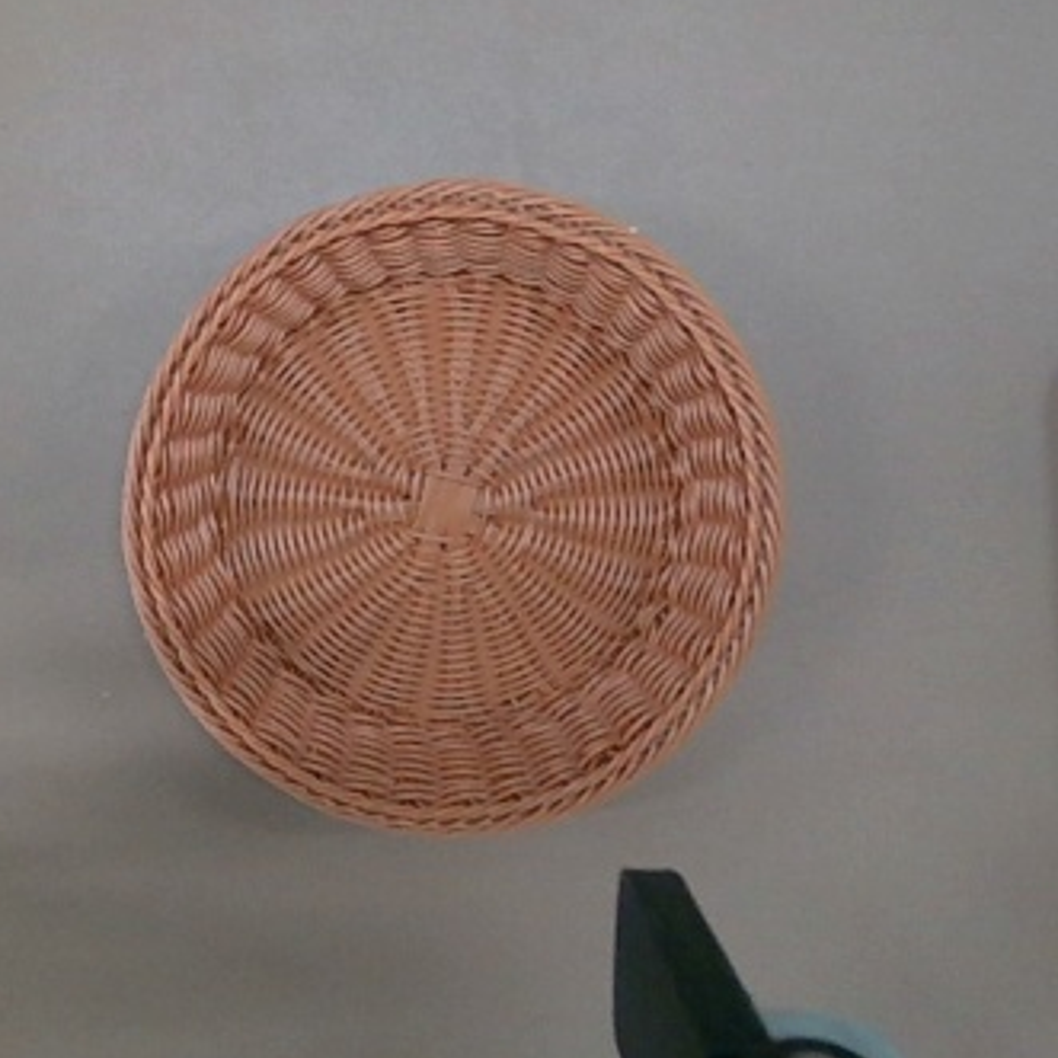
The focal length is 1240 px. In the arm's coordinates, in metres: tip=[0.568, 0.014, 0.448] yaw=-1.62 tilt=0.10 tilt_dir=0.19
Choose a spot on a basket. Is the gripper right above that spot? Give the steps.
Basket: pixel (452, 509)
Going straight down, the gripper lands at: (344, 533)
Offset right in the picture ≈ 0.051 m
Offset up in the picture ≈ 0.012 m
Picture right, in the arm's axes = (cos(yaw), sin(yaw)) = (cos(-1.62), sin(-1.62)) = (-0.049, -0.999)
Picture up, in the arm's axes = (-sin(yaw), cos(yaw)) = (0.999, -0.049)
Move = offset right · picture right + offset up · picture up = 0.051 · (-0.049, -0.999) + 0.012 · (0.999, -0.049) = (0.009, -0.052) m
New position = tip + move = (0.568, 0.014) + (0.009, -0.052) = (0.577, -0.038) m
Distance to move = √(0.009² + (-0.052)²) = 0.053 m
Lined up (within 0.02 m)? 0.053 ≥ 0.02, so no
